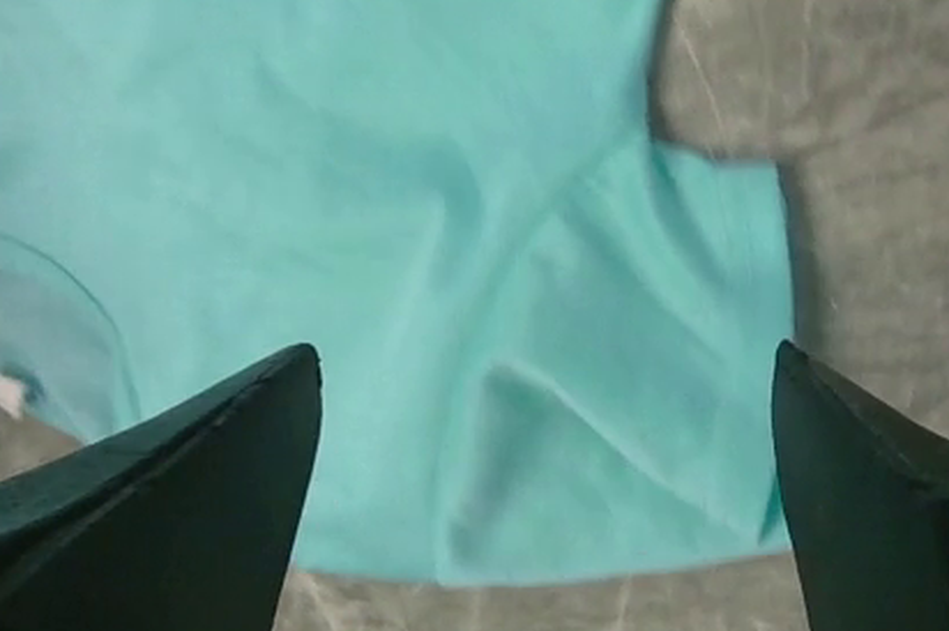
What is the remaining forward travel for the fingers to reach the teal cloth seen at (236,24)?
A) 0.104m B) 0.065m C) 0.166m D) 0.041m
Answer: C)
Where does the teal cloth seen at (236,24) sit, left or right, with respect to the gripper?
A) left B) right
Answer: A)
